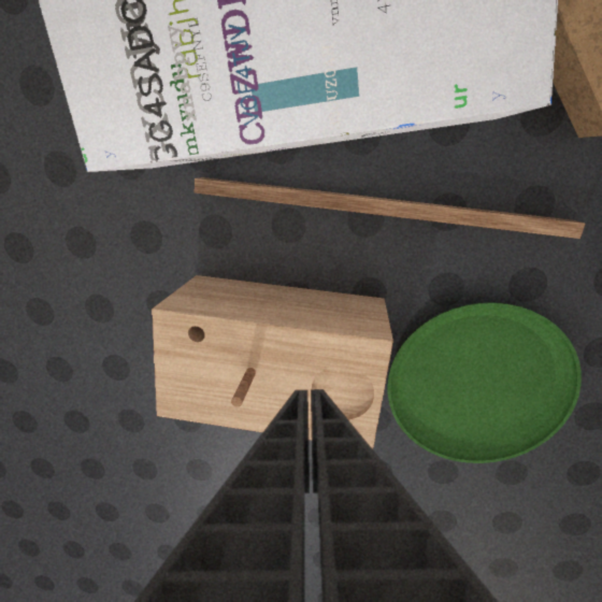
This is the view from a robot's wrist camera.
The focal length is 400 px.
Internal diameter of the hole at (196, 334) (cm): 1.1
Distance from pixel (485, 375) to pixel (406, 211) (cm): 14.4
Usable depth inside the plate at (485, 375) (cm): 1.0
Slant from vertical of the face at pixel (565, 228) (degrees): 90
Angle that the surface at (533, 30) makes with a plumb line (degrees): 90
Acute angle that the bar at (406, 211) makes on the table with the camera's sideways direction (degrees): 6
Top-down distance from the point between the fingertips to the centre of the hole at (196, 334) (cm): 8.1
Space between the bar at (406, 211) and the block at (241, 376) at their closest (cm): 6.2
